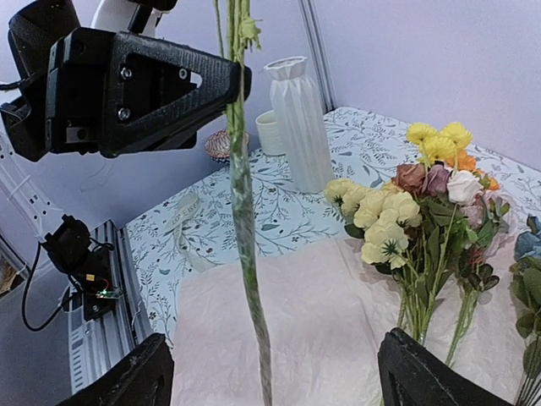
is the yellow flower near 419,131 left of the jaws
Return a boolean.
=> False
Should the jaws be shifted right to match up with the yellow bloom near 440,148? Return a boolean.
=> True
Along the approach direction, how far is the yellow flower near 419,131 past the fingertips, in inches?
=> Approximately 13.8 inches
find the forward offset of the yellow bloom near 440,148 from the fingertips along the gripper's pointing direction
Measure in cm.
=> Approximately 32.4 centimeters
